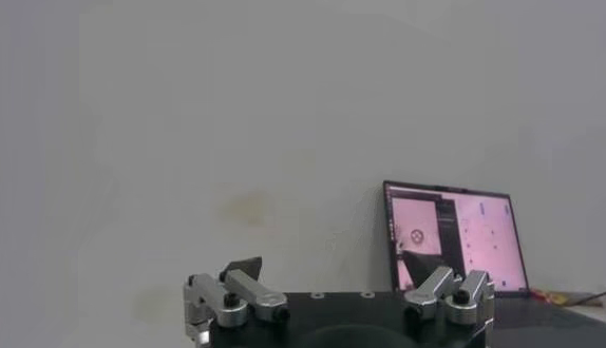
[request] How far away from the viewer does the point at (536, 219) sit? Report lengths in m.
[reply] 0.862 metres
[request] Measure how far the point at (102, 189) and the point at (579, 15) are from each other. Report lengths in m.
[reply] 1.326 metres
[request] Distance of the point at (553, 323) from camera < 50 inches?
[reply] yes
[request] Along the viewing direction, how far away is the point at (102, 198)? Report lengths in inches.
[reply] 24.3 inches
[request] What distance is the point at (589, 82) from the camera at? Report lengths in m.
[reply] 0.975 metres
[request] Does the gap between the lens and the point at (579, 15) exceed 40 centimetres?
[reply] yes
